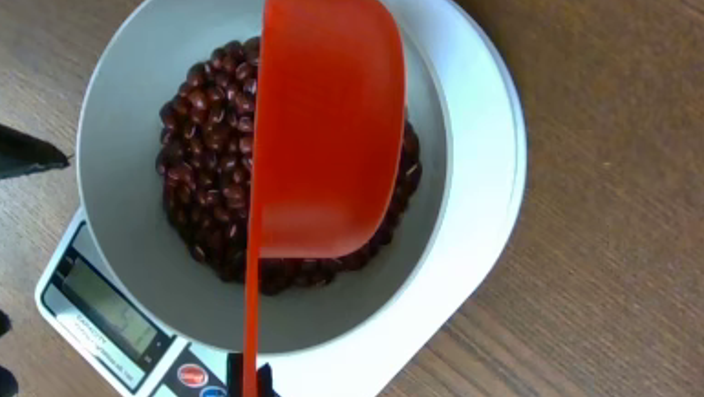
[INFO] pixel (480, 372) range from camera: 252 millimeters
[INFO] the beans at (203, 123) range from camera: 215 millimeters
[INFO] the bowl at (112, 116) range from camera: 196 millimeters
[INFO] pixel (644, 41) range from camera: 238 millimeters
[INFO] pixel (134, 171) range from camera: 209 millimeters
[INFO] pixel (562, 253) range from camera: 245 millimeters
